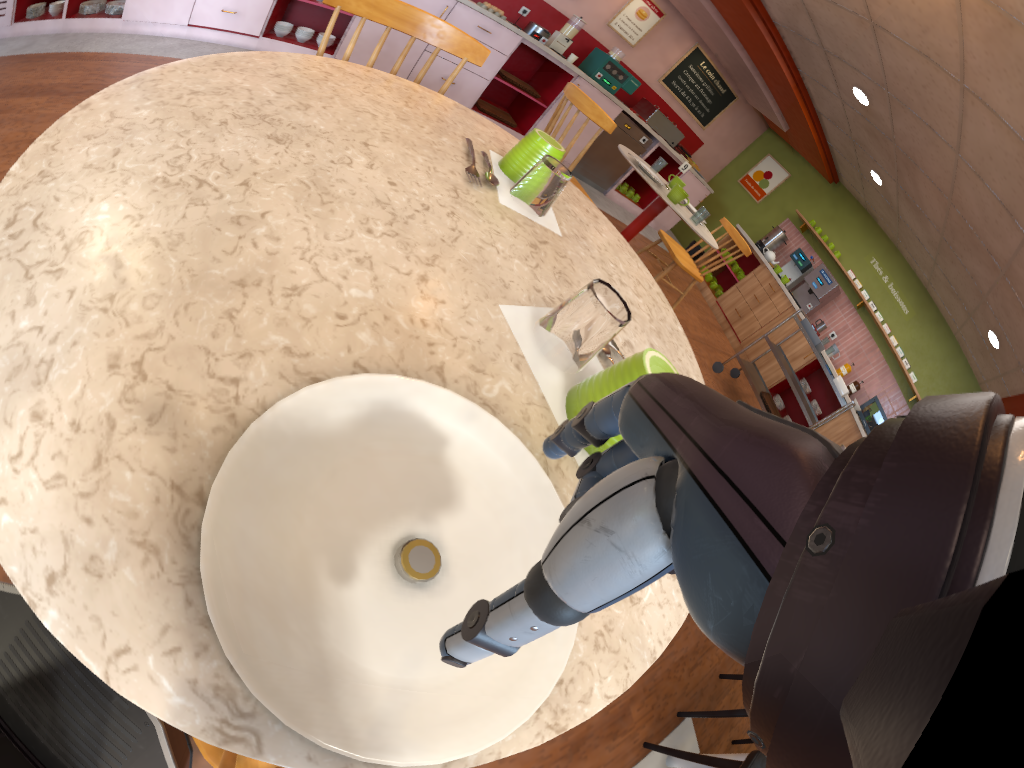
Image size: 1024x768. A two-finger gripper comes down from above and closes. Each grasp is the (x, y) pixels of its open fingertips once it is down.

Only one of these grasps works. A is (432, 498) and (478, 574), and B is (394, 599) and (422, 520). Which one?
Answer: B

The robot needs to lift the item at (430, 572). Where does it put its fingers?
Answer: [[399, 523], [430, 600]]

